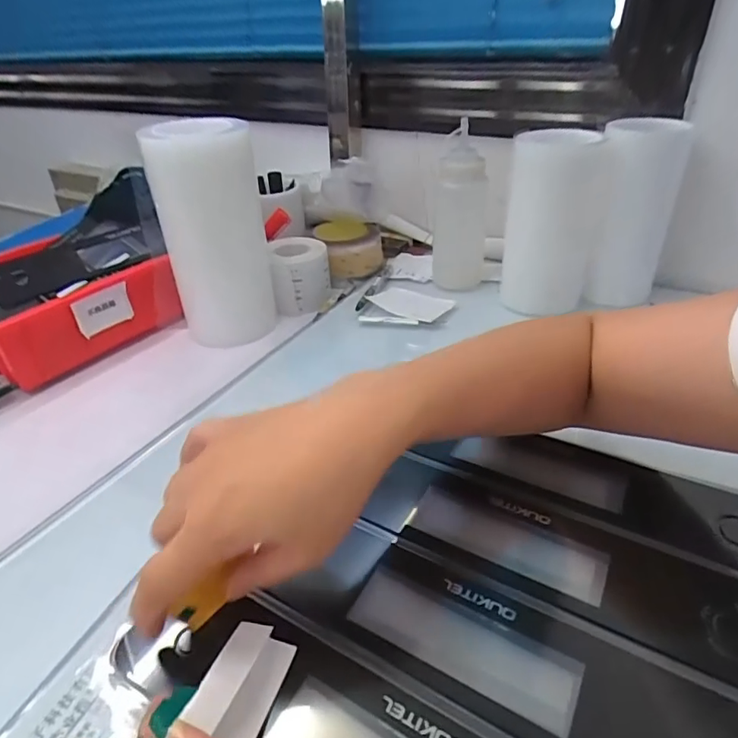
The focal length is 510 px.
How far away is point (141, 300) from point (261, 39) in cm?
50.0

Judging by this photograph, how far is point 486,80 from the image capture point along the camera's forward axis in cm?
64.4

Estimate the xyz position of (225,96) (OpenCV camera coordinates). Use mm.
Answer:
(-259, -494, 920)

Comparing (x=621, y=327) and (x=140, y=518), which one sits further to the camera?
(x=140, y=518)

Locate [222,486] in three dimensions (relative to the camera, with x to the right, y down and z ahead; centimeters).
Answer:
(-6.8, 5.4, 23.4)

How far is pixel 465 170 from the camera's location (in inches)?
23.87

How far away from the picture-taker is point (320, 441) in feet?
0.771

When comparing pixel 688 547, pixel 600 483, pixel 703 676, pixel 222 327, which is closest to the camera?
pixel 703 676

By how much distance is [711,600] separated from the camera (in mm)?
279

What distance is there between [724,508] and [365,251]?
52.6cm

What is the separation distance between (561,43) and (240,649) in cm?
69.1

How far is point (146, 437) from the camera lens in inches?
20.03

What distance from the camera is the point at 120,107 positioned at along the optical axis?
43.13 inches

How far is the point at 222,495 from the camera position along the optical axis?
233 mm

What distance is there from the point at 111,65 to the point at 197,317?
891 millimetres

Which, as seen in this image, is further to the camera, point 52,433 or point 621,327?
point 52,433

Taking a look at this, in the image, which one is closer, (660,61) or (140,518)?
(140,518)

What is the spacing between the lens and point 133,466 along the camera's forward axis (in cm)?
43.0

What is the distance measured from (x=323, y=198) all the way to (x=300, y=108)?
19.4 centimetres

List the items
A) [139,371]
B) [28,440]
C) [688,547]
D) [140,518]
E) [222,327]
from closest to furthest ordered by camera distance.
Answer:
1. [688,547]
2. [140,518]
3. [28,440]
4. [139,371]
5. [222,327]

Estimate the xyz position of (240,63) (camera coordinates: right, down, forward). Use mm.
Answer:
(-217, -515, 856)

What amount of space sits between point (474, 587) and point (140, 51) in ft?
3.973

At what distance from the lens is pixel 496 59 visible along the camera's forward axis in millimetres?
635
